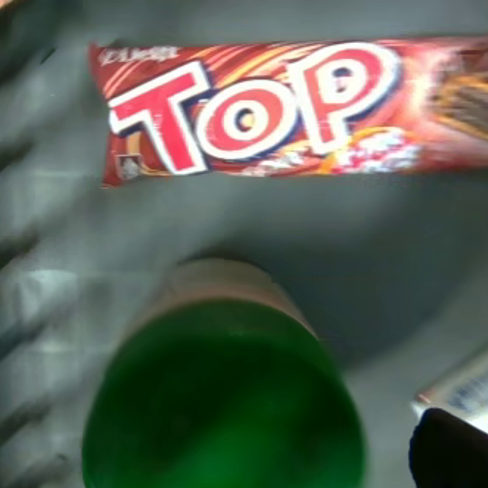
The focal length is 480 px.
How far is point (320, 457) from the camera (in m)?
0.106
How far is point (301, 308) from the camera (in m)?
0.187
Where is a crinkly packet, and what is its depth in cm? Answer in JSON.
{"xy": [410, 105], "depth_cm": 15.4}
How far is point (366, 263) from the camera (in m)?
0.182
